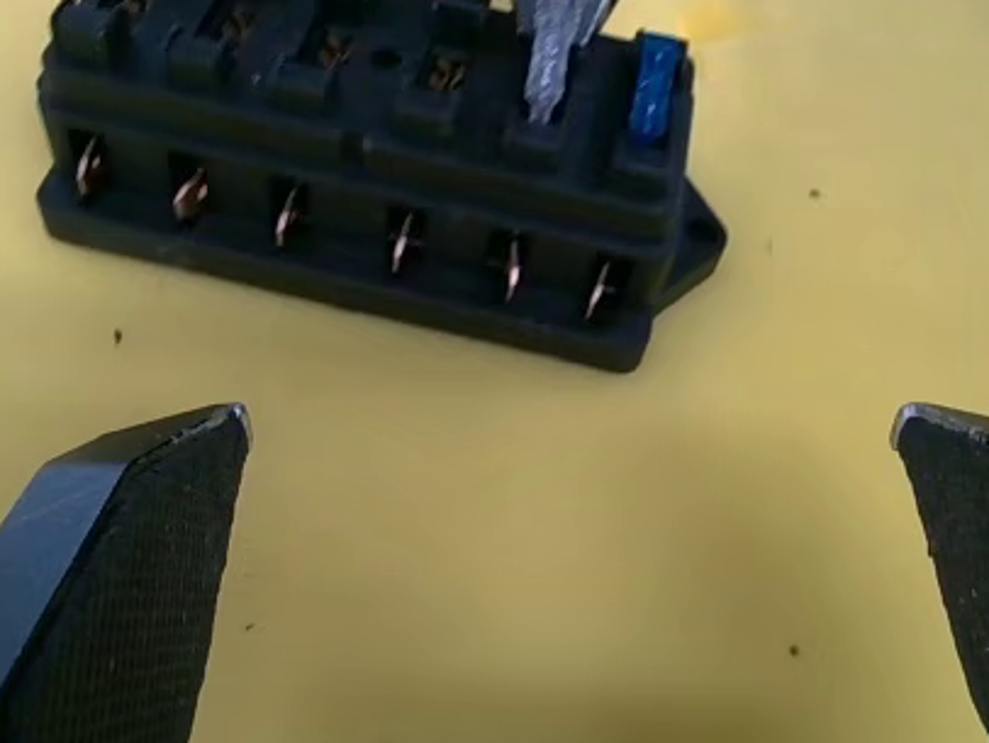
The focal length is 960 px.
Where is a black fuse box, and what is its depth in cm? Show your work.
Position in the image: (271, 120)
Endpoints: (44, 59), (717, 219)
Apparent size = √((717 − 44)² + (219 − 59)²) = 692 px
True size ≈ 10.4 cm
Depth = focal length × true size ÷ apparent size = 960 × 10.4 ÷ 692 = 14.4 cm
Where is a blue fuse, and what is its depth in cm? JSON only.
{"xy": [661, 52], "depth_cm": 13.4}
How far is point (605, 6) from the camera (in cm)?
13.2
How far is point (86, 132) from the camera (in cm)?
14.2
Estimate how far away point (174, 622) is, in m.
0.083
